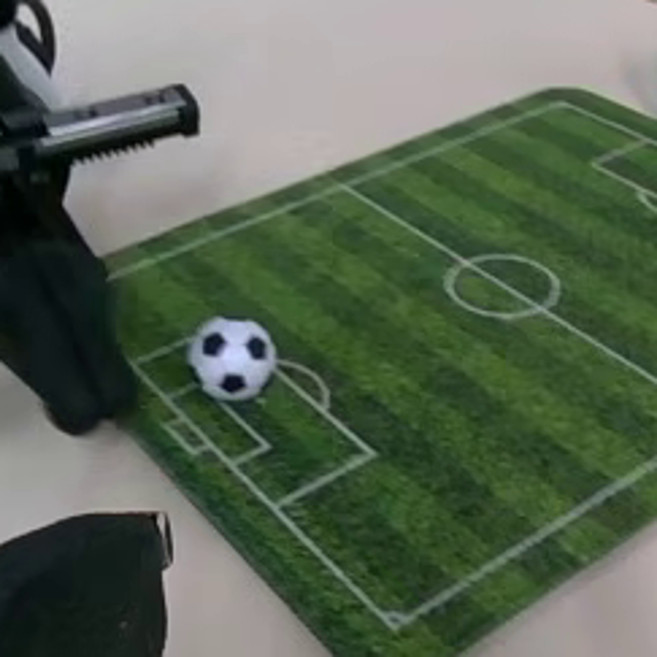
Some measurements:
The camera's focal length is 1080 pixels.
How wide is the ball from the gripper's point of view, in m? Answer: 0.021 metres
